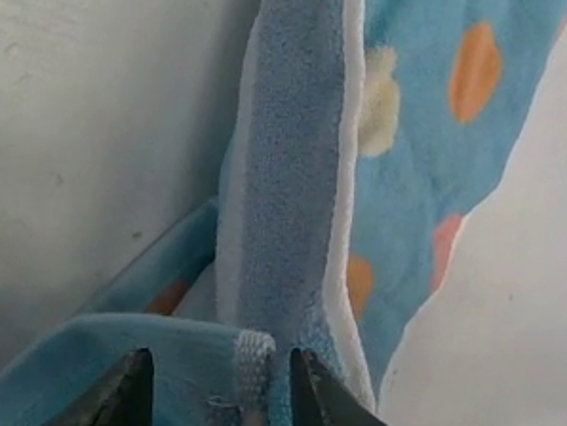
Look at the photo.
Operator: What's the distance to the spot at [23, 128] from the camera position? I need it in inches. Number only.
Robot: 7.2
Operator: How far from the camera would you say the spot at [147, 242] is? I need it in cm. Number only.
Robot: 22.2
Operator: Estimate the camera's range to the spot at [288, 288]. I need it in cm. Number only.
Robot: 17.6
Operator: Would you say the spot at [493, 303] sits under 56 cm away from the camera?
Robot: Yep
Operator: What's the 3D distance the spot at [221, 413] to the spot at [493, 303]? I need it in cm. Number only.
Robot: 32.0
